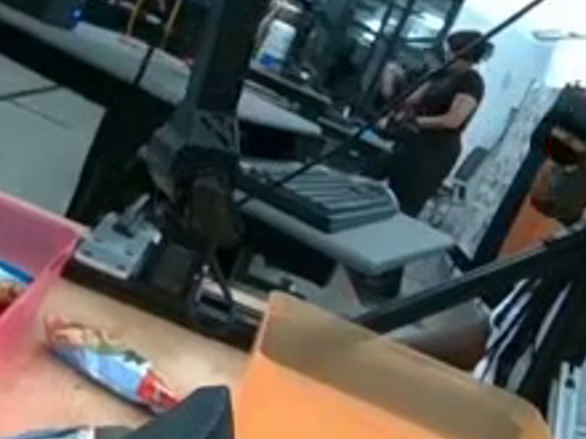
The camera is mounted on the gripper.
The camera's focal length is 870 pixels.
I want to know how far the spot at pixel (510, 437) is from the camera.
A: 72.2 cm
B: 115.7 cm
A
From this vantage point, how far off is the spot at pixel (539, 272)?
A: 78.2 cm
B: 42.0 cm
A
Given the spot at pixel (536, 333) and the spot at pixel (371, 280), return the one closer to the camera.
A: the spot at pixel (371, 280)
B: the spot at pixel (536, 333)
B
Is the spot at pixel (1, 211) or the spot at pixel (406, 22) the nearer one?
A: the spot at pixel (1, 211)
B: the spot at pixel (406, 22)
A
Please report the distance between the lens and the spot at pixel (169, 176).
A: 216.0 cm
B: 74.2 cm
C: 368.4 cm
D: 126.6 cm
B
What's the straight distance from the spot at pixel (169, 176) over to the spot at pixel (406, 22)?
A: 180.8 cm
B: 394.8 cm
B
